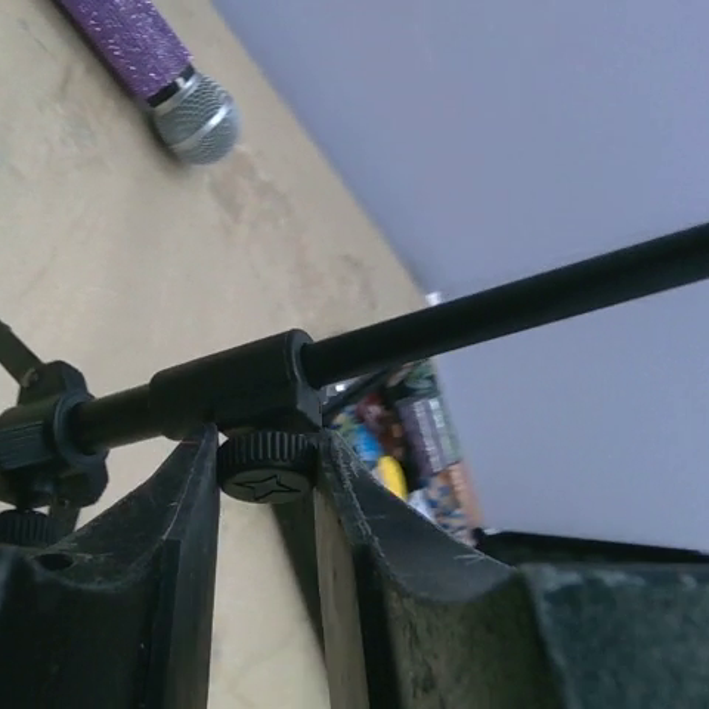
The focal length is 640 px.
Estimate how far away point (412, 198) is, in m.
0.750
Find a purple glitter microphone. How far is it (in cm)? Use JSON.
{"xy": [132, 37], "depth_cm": 36.0}
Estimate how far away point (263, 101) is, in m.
0.558
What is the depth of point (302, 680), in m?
0.405
